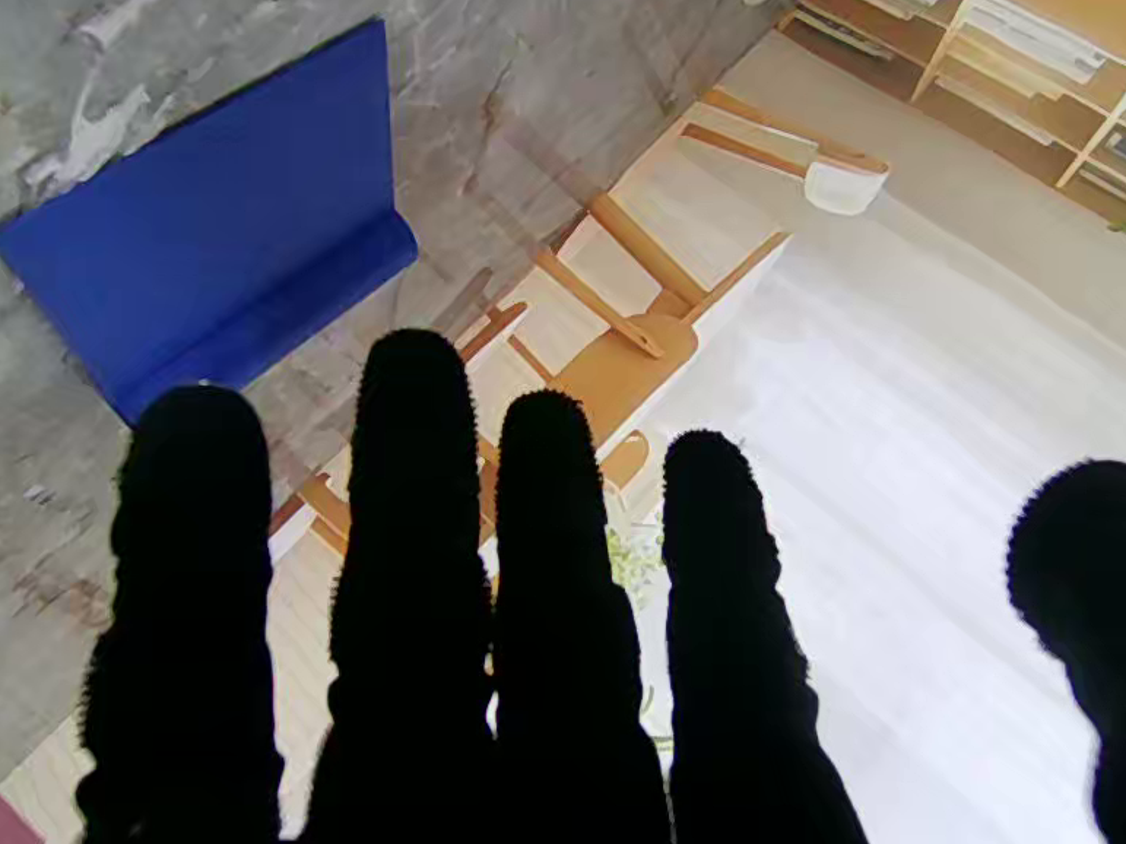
the scraper seen at column 227, row 219 width estimate: 11.1 cm.
the scraper seen at column 227, row 219 range from camera: 22.4 cm.
